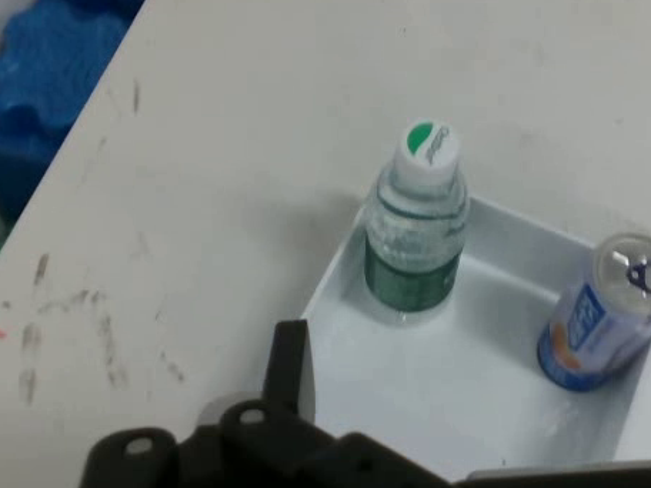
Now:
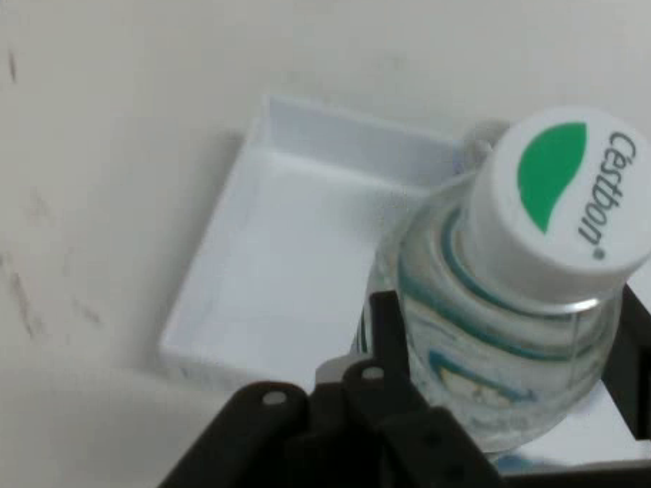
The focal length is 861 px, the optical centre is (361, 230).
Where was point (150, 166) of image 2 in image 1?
[259, 220]
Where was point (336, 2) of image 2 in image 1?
[474, 70]
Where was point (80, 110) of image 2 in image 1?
[197, 152]
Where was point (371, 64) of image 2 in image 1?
[504, 141]
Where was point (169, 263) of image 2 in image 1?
[263, 327]
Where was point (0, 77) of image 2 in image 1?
[123, 108]
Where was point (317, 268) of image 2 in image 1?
[419, 357]
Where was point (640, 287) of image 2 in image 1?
out of view
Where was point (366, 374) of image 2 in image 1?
on the gripper
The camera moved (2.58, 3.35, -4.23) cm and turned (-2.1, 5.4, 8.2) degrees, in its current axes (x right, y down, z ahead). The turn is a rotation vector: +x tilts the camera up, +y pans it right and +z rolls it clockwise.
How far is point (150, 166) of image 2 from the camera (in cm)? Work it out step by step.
Same point in image 1: (259, 220)
Lens distortion: small
With the camera's turn undone = (259, 220) rotated by (2.1, -5.4, -8.2) degrees = (173, 209)
Disparity in y = 209 − 166 = 43 px
Pixels from centre = 209 − 230 = -21 px
Depth = (focal length × move down − pixels from centre × move ahead) ÷ disparity = (861 × 3.35 − (-21) × (-4.23)) ÷ 43 = (2884.35 − 88.83) ÷ 43 = 2795.52 ÷ 43 = 65.0 cm
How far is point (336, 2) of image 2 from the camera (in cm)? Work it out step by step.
Same point in image 1: (474, 70)
Lens distortion: small
With the camera's turn undone = (474, 70) rotated by (2.1, -5.4, -8.2) degrees = (367, 30)
Disparity in x = 367 − 336 = 31 px
Pixels from centre = 367 − 361 = 6 px
Depth = (focal length × move right − pixels from centre × move ahead) ÷ disparity = (861 × 2.58 − 6 × (-4.23)) ÷ 31 = (2221.38 − (-25.38)) ÷ 31 = 2246.76 ÷ 31 = 72.5 cm
